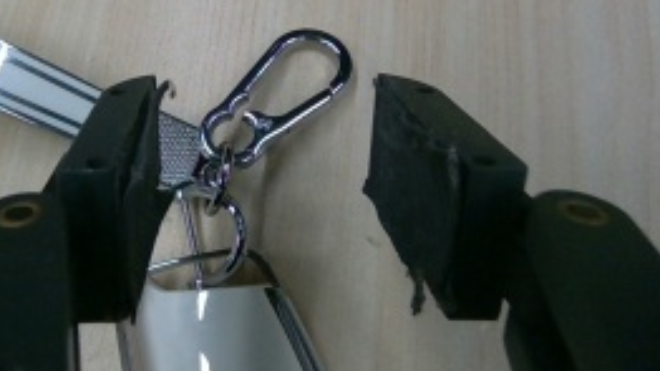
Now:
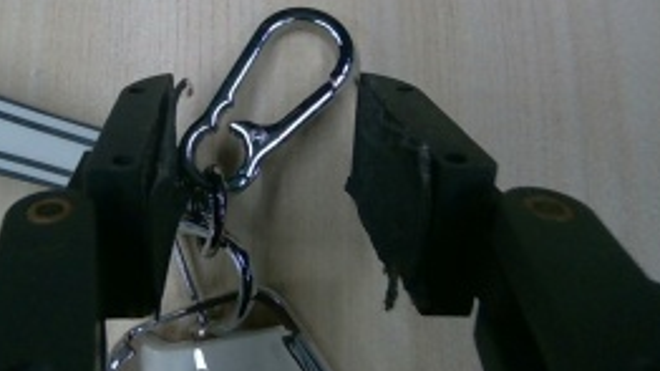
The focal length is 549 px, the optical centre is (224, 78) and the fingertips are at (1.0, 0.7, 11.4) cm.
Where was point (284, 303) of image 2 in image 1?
[269, 262]
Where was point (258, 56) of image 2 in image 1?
[272, 64]
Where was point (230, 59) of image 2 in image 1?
[249, 64]
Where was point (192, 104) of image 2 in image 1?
[214, 94]
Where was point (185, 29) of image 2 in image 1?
[216, 37]
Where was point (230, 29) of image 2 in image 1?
[253, 40]
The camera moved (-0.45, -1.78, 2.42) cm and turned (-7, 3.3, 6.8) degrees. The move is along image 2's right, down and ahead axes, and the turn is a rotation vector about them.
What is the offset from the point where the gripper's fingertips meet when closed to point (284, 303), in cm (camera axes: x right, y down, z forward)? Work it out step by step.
Match in image 1: (269, 262)
Lens distortion: small
Without the rotation = (269, 262) rotated by (7, -3.3, -6.8) degrees = (253, 185)
Shift in y = 185 - 303 = -118 px
Pixels from centre = 185 - 78 = 107 px
Depth = (focal length · move down - pixels from centre · move ahead) / shift = (549 · (-1.78) - 107 · 2.42) / (-118) = (-977.22 - 258.94) / (-118) = -1236.16 / (-118) = 10.5 cm
Right of the camera = (x - centre x) · depth / focal length = (284 - 224) · 10.5 / 549 = 1.1 cm
Down from the camera = (y - centre y) · depth / focal length = (303 - 78) · 10.5 / 549 = 4.3 cm
Offset = (right, down, depth) - fingertips = (1.1, 4.3, 10.5) - (1.0, 0.7, 11.4) = (0.1, 3.6, -0.9) cm
If I closed now, would that point be between the fingertips? no
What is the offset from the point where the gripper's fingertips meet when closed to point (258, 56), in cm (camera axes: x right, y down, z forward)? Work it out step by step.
Match in image 1: (272, 64)
Lens distortion: small
Without the rotation = (272, 64) rotated by (7, -3.3, -6.8) degrees = (235, -7)
Shift in y = -7 - 56 = -63 px
Pixels from centre = -7 - 78 = -85 px
Depth = (focal length · move down - pixels from centre · move ahead) / shift = (549 · (-1.78) - (-85) · 2.42) / (-63) = (-977.22 - (-205.7)) / (-63) = -771.52 / (-63) = 12.2 cm
Right of the camera = (x - centre x) · depth / focal length = (258 - 224) · 12.2 / 549 = 0.8 cm
Down from the camera = (y - centre y) · depth / focal length = (56 - 78) · 12.2 / 549 = -0.5 cm
Offset = (right, down, depth) - fingertips = (0.8, -0.5, 12.2) - (1.0, 0.7, 11.4) = (-0.2, -1.2, 0.8) cm
If I closed now, would that point be between the fingertips? maybe
